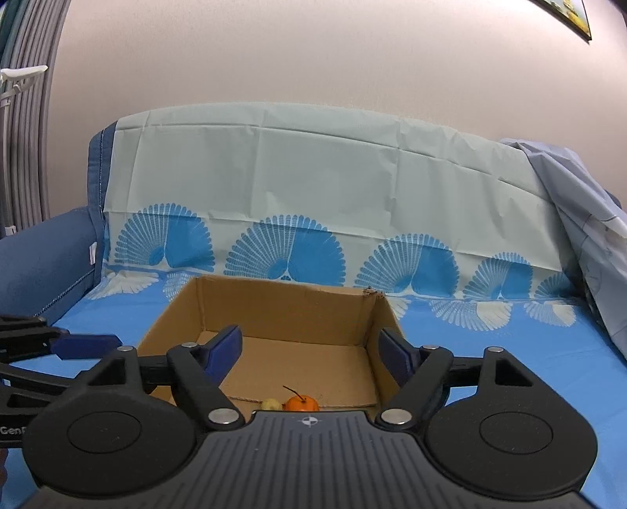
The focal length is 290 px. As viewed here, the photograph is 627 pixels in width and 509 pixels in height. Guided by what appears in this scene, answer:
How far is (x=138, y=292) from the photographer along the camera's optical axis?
0.59 metres

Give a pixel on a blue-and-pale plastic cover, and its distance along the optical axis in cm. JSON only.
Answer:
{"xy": [314, 196], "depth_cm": 65.6}

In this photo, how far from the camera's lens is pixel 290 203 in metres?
0.66

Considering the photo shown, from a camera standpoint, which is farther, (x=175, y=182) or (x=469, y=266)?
(x=469, y=266)

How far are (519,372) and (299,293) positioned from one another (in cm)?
37.5

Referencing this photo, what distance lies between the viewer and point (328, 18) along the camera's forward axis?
0.65 m

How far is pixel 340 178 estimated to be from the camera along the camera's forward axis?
0.65 m

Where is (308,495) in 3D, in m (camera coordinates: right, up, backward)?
(0.000, -0.038, -0.036)

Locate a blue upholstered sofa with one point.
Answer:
(43, 255)

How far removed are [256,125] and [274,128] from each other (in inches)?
1.76

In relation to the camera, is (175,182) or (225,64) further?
(225,64)

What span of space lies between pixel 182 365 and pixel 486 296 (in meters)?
0.84

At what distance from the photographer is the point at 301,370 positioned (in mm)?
407

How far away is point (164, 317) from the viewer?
320 mm

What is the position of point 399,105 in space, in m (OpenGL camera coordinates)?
(0.261, 0.464, -0.743)

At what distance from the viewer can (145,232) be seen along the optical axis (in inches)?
25.12

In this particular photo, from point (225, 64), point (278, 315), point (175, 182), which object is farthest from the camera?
point (225, 64)

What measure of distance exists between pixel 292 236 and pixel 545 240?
2.508 ft

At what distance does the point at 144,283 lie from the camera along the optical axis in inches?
25.12
